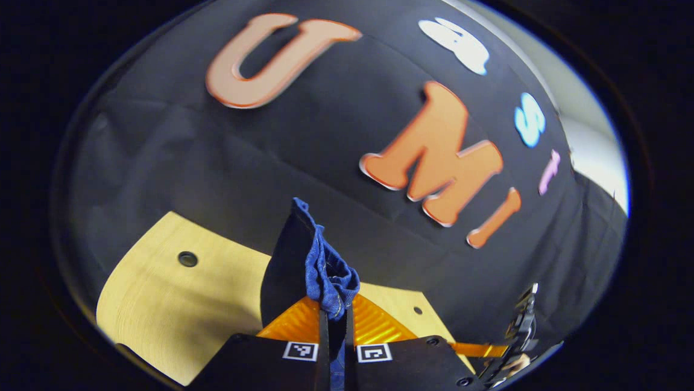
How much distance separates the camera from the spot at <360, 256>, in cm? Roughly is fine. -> Approximately 60 cm
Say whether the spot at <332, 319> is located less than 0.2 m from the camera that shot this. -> Yes
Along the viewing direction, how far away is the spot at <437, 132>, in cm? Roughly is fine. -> Approximately 41 cm
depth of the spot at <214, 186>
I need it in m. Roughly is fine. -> Approximately 0.42 m
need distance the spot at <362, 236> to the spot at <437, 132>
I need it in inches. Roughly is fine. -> Approximately 15 in
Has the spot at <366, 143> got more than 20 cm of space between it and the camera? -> Yes
